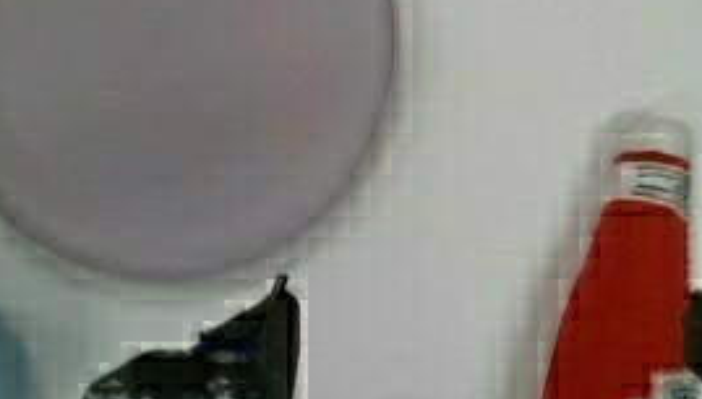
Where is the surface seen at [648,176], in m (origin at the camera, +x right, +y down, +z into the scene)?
(0.149, -0.012, 0.408)

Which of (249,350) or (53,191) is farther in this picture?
(53,191)

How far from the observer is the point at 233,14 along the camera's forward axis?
0.380 metres

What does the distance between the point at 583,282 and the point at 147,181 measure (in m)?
0.224

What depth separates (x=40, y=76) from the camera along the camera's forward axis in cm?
37.4

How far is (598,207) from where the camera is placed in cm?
42.5

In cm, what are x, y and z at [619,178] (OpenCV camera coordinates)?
(13.7, -1.1, 41.5)

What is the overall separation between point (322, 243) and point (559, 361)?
135 mm

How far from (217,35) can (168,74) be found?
3.0 cm

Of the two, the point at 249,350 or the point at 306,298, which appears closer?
the point at 249,350

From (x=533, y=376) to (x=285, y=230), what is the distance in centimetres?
15.5

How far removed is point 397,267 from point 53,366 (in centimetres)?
18.6

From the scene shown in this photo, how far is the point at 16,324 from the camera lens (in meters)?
0.413

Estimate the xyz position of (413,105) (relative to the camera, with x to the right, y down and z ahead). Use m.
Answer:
(0.032, -0.047, 0.404)

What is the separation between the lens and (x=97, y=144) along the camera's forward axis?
1.254 feet

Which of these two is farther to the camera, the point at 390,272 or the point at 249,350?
the point at 390,272

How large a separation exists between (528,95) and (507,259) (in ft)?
0.283

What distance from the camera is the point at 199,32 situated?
38.0 cm

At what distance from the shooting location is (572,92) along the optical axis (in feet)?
1.358

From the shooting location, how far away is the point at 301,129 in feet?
1.289

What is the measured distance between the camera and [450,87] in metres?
0.405
